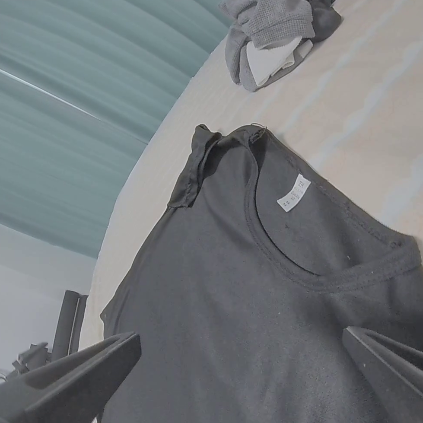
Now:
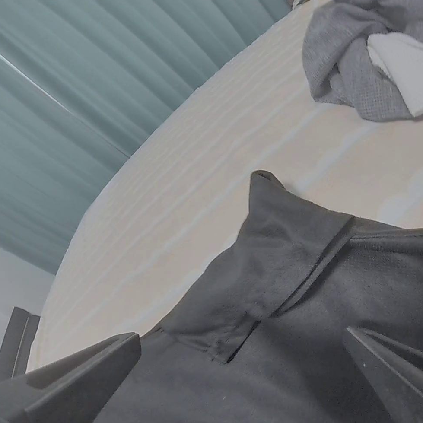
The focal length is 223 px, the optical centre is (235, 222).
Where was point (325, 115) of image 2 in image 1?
[239, 92]
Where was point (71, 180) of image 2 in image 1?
[101, 172]
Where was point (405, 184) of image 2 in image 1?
[248, 120]
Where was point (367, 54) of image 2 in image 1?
[245, 55]
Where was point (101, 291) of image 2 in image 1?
[136, 226]
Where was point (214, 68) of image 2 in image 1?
[206, 56]
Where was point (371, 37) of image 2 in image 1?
[247, 45]
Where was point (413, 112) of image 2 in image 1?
[258, 85]
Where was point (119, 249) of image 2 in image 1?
[145, 200]
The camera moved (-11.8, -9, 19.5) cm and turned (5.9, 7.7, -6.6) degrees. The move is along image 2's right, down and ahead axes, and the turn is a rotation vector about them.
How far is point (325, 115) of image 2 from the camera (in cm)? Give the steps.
Same point in image 1: (239, 92)
Lens distortion: too large to triangulate
Depth by eye ≈ 21.3 cm
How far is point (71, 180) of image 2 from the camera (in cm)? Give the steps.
Same point in image 1: (101, 172)
Lens distortion: too large to triangulate
Depth by eye ≈ 135.2 cm
